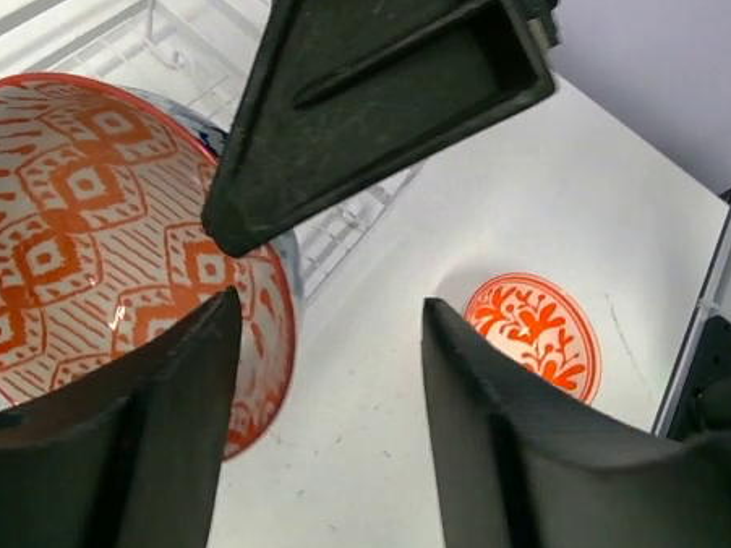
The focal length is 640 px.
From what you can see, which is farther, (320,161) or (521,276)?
(521,276)

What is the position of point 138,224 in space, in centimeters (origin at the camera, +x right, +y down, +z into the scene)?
(-7.3, -1.6, 20.3)

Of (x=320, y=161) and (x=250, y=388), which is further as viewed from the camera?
(x=250, y=388)

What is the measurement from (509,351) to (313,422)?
0.555ft

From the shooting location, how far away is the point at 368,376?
1.586 feet

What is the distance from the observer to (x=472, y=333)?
11.8 centimetres

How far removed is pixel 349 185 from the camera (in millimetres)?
140

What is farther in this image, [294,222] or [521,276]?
[521,276]

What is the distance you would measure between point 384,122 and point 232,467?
1.126ft

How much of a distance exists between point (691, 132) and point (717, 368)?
0.903 ft

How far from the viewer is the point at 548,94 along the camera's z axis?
0.434 feet

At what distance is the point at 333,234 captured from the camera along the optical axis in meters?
0.523

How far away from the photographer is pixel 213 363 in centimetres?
12.2

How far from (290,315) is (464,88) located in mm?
68

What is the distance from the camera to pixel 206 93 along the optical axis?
0.535 m

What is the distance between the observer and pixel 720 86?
0.648 metres

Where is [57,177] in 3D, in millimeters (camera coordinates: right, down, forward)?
(-94, -29, 189)

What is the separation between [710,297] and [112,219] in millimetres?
604

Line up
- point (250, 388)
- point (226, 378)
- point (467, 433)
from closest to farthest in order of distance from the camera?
point (467, 433) < point (226, 378) < point (250, 388)

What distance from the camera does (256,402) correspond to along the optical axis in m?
0.173

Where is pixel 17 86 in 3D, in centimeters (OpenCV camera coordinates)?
(-8.7, -4.7, 15.4)

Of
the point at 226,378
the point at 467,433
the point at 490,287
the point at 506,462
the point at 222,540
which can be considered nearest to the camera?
the point at 506,462

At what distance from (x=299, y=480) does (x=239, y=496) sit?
4.1cm
